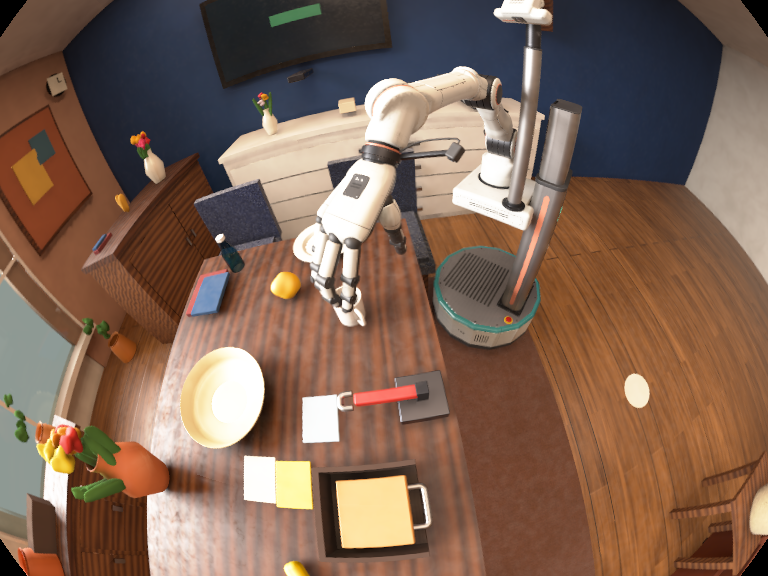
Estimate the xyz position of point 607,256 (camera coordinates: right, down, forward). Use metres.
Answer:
(1.961, -0.276, 1.859)

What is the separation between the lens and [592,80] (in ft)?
5.744

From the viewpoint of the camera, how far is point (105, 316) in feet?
5.870

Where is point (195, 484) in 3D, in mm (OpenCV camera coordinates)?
(-552, 576, 529)

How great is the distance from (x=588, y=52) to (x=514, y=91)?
109.2cm

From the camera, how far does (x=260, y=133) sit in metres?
1.896

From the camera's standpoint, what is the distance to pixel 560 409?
1.214m

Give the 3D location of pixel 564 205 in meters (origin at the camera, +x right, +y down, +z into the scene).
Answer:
(1.870, -0.855, 2.352)

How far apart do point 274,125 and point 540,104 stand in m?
2.524

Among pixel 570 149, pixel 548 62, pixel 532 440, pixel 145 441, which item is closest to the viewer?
pixel 570 149

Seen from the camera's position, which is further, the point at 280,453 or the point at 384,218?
the point at 280,453

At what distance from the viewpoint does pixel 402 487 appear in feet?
1.523

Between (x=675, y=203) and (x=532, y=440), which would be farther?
(x=675, y=203)

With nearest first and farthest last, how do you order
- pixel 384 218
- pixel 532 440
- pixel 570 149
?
pixel 384 218
pixel 570 149
pixel 532 440

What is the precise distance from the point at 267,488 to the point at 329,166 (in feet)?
4.783

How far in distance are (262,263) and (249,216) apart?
66.7 cm

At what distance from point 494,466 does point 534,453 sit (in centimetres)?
22.4

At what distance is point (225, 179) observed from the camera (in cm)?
237.8

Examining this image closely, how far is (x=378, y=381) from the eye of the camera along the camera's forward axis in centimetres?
71.8

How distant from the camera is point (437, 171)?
6.538 ft

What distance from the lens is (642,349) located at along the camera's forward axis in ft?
4.252

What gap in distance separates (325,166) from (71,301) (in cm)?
270.8
